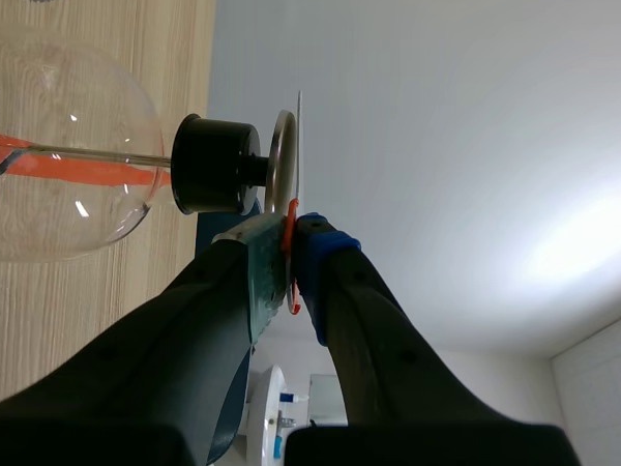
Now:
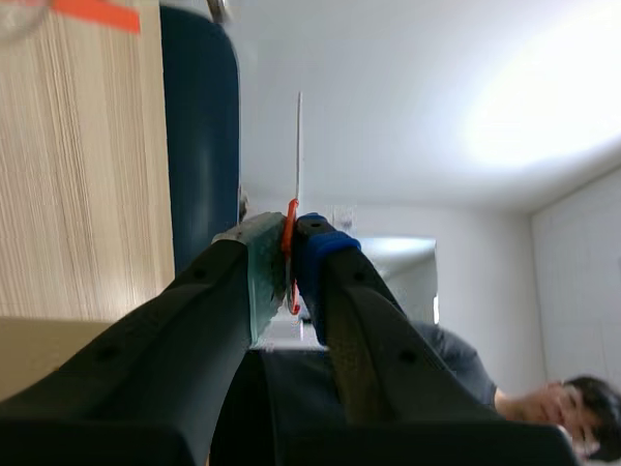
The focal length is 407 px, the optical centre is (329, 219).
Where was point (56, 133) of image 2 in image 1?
[107, 282]
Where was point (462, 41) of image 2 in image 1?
[462, 192]
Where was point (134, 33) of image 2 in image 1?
hidden
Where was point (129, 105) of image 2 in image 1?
[166, 254]
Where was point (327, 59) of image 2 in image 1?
[340, 205]
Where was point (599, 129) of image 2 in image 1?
[606, 272]
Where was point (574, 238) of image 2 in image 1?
[602, 386]
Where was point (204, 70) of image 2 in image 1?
[232, 222]
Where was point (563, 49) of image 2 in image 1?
[557, 199]
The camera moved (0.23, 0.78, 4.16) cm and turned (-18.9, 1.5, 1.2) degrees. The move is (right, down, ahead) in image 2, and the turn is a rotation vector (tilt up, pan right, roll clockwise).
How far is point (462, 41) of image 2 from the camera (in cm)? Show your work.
Same point in image 1: (462, 192)
Lens distortion: small
With the camera's turn undone = (462, 192) rotated by (18.9, -1.5, -1.2) degrees = (458, 47)
Disparity in y = 47 - 41 = 6 px, too small to triangulate
Estimated depth: about 140.3 cm
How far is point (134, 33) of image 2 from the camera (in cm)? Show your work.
Same point in image 1: hidden, so can't triangulate
Estimated depth: about 39.3 cm
